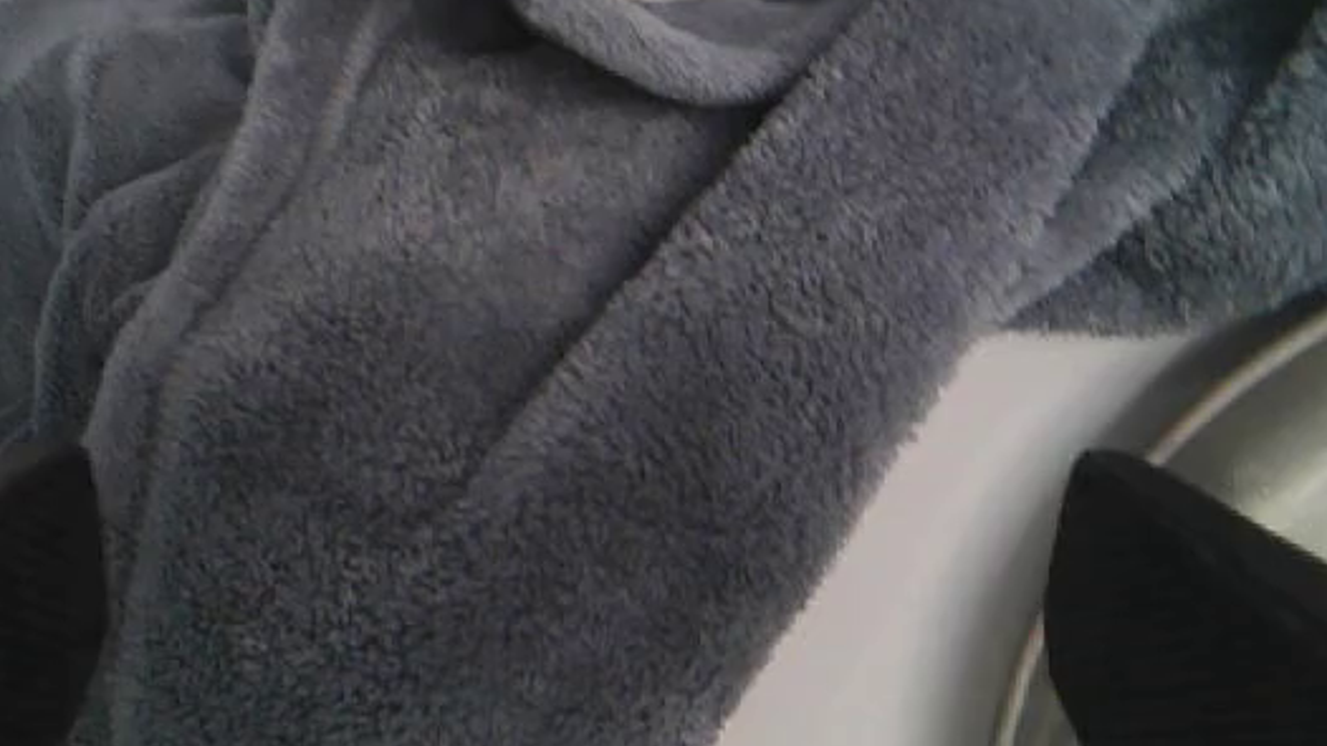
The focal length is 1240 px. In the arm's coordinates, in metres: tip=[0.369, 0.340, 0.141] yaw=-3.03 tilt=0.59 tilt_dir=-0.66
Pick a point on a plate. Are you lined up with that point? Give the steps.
Plate: at (1280, 441)
Going straight down, the gripper lands at: (804, 482)
Gap right in the image ≈ 0.071 m
Gap up in the image ≈ 0.007 m
Image right, in the arm's axes = (cos(yaw), sin(yaw)) = (cos(-3.03), sin(-3.03)) = (-0.994, -0.111)
Image up, in the arm's axes = (-sin(yaw), cos(yaw)) = (0.111, -0.994)
Move = gap right × image right + gap up × image up = 0.071 × (-0.994, -0.111) + 0.007 × (0.111, -0.994) = (-0.070, -0.015) m
New position = tip + move = (0.369, 0.340) + (-0.070, -0.015) = (0.299, 0.325) m
Distance to move = √((-0.070)² + (-0.015)²) = 0.072 m
Lined up (within 0.02 m)? 0.072 ≥ 0.02, so no
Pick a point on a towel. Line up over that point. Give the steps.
Towel: at (494, 314)
Going straight down, the gripper lands at: (804, 482)
Gap right in the image ≈ -0.053 m
Gap up in the image ≈ 0.026 m
Image right, in the arm's axes = (cos(yaw), sin(yaw)) = (cos(-3.03), sin(-3.03)) = (-0.994, -0.111)
Image up, in the arm's axes = (-sin(yaw), cos(yaw)) = (0.111, -0.994)
Move = gap right × image right + gap up × image up = -0.053 × (-0.994, -0.111) + 0.026 × (0.111, -0.994) = (0.056, -0.020) m
New position = tip + move = (0.369, 0.340) + (0.056, -0.020) = (0.425, 0.320) m
Distance to move = √(0.056² + (-0.020)²) = 0.059 m
Lined up before the move (within 0.02 m)? 0.059 ≥ 0.02, so no
